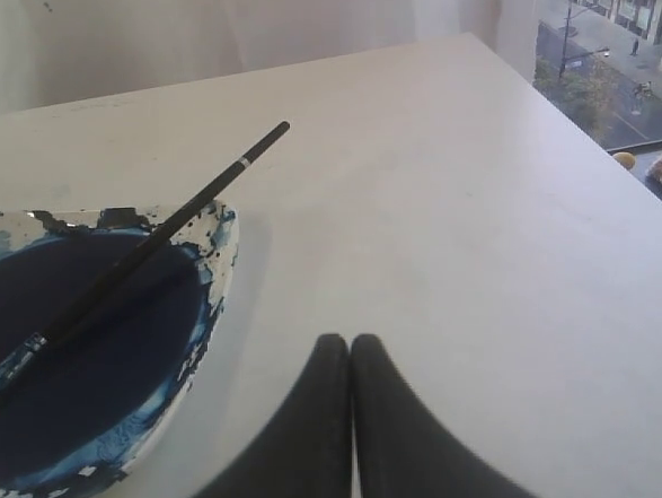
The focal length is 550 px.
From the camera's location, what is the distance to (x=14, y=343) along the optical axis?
35.8 cm

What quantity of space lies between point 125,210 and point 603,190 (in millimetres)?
367

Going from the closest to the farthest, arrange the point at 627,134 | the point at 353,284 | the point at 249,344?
the point at 249,344 < the point at 353,284 < the point at 627,134

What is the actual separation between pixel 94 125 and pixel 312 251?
366 millimetres

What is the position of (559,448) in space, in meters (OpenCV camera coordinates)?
(0.106, 0.092, 0.261)

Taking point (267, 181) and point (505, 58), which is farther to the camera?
point (505, 58)

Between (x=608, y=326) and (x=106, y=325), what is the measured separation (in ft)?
0.987

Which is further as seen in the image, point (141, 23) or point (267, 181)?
point (141, 23)

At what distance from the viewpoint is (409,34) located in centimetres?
75.2

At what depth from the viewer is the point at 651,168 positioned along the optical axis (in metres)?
1.627

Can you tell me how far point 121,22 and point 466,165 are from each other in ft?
1.683

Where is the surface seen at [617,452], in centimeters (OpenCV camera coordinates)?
(13.0, 9.2, 25.6)

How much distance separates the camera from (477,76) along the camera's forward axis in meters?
0.593

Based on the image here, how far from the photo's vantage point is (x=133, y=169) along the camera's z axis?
0.529 meters

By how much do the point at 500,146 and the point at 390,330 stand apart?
0.227 metres

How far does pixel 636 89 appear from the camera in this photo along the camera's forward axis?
2.111m

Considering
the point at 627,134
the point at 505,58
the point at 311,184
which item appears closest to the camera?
the point at 311,184

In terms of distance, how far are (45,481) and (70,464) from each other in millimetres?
12

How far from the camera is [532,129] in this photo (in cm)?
48.9

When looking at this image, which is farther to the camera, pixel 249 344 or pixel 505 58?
pixel 505 58

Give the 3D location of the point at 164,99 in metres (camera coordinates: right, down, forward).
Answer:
(-0.197, -0.176, 0.656)

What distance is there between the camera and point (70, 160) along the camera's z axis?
560 millimetres

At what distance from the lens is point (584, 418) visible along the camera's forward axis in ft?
0.889
